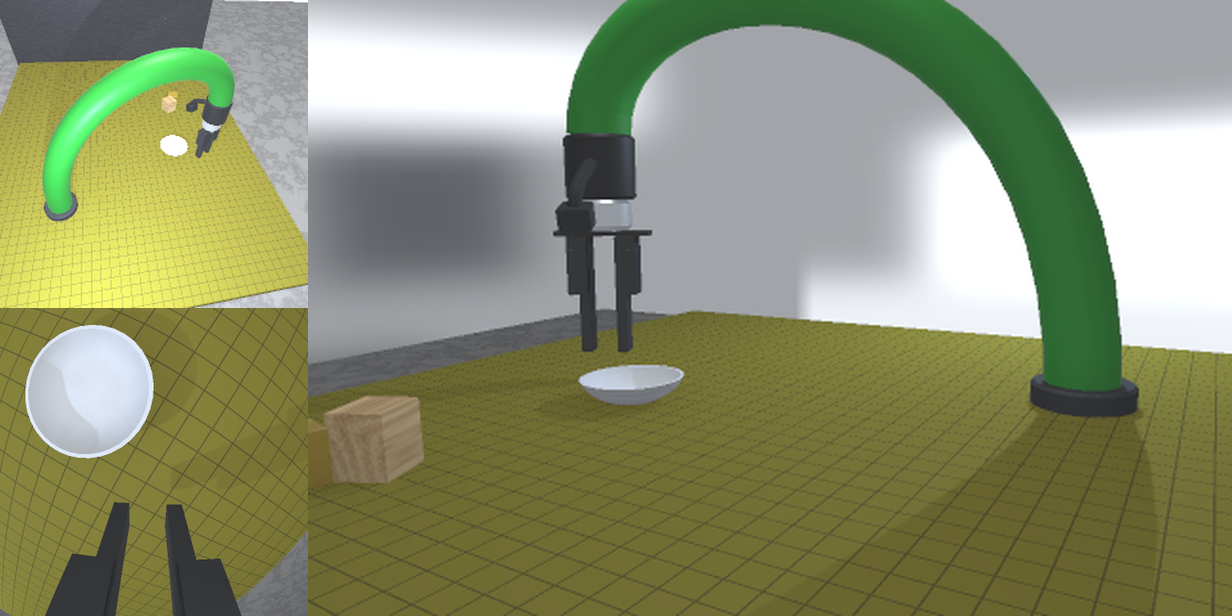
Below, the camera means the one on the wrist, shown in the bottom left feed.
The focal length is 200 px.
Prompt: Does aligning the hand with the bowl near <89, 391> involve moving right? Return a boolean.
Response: False

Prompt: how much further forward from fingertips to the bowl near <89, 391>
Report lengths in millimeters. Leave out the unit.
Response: 25

